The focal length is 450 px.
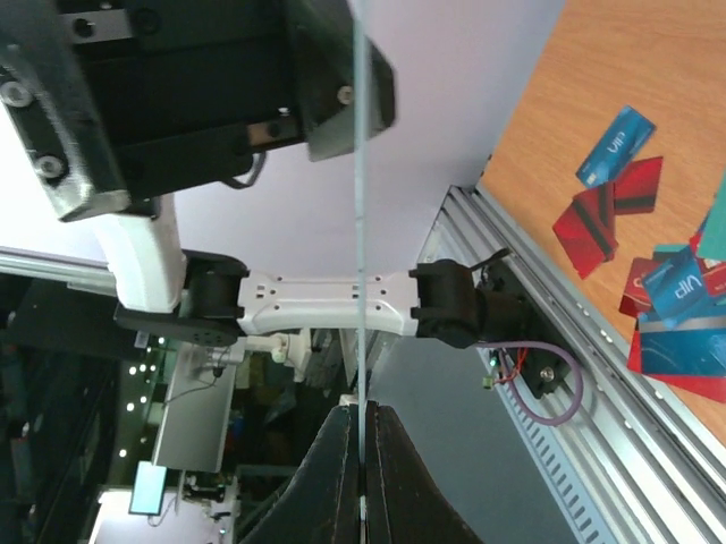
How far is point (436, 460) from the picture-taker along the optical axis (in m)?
0.678

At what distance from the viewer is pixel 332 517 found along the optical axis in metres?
0.054

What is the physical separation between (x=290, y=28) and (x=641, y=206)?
0.392 meters

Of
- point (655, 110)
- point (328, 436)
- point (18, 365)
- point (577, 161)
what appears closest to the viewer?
point (328, 436)

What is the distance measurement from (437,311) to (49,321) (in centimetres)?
72.4

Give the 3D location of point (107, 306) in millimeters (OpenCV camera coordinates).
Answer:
(-488, 73, 856)

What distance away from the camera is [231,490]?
299.1 cm

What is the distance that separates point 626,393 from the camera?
402mm

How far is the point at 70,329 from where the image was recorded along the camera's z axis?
31.92 inches

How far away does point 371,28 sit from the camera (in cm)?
62.1

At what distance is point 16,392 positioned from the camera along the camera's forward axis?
3933 millimetres

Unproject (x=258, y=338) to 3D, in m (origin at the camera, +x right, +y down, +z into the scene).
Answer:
(-0.347, 0.237, 1.522)

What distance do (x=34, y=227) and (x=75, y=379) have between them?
4.517 meters

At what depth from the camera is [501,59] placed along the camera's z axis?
0.674 m

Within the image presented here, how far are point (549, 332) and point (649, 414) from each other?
0.426 ft

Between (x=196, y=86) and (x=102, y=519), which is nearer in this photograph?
(x=196, y=86)

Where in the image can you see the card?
[360,226]

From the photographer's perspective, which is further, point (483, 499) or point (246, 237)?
point (246, 237)
